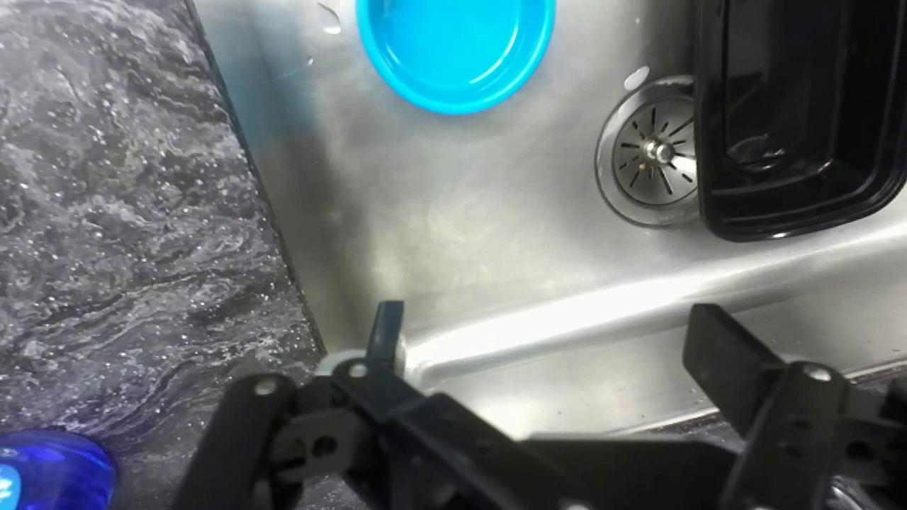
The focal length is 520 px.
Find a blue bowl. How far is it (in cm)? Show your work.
Position in the image: (455, 50)
Endpoints: (368, 57), (542, 57)
Size in the image = 542 - 368 = 174 px
Actual size: about 10.9 cm
Depth = focal length * actual size / size in the image = 520 * 10.9 / 174 = 32.6 cm
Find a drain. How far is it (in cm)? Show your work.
Position in the image: (647, 147)
Endpoints: (643, 87), (649, 224)
Size in the image = sqrt((649 - 643)^2 + (224 - 87)^2) = 137 px
Actual size: about 10.8 cm
Depth = focal length * actual size / size in the image = 520 * 10.8 / 137 = 41.0 cm
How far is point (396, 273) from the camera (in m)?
0.415
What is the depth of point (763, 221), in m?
0.399
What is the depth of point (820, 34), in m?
0.374
